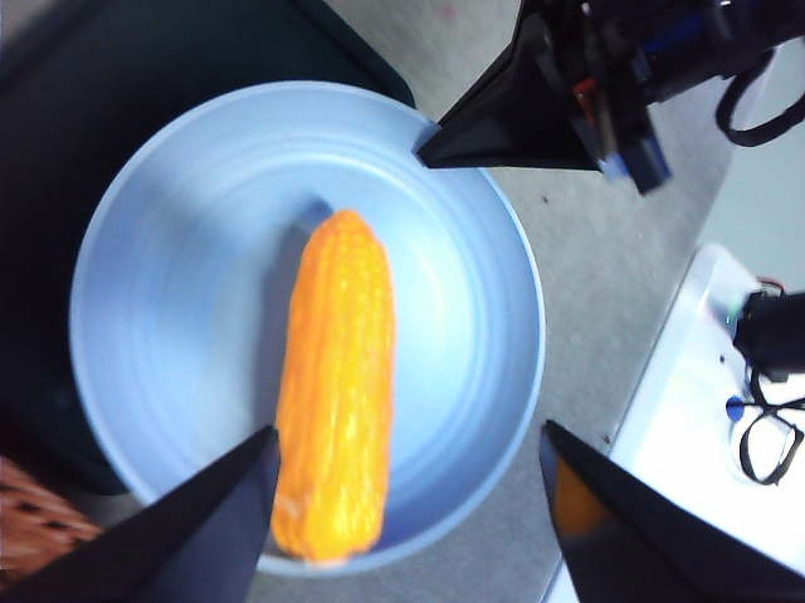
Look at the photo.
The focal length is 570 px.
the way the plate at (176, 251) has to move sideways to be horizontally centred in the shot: right.
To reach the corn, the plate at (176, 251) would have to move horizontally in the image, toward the right.
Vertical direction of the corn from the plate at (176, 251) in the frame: down
